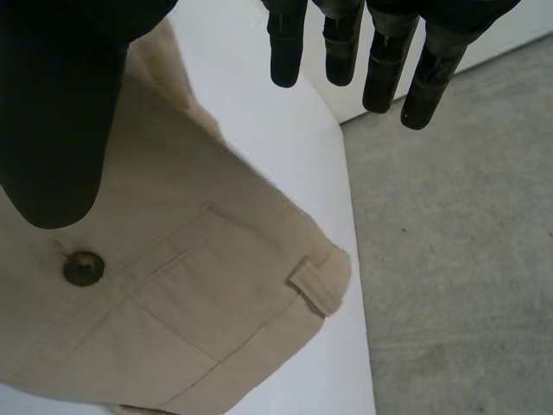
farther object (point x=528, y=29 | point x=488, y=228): Point x=528, y=29.
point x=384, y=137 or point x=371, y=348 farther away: Point x=384, y=137.
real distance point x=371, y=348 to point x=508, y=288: 9.5 inches.
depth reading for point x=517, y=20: 27.1 inches.
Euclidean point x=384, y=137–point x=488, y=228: 12.9 inches.
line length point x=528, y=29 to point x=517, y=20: 1.5 inches.
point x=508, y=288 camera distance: 20.8 inches.
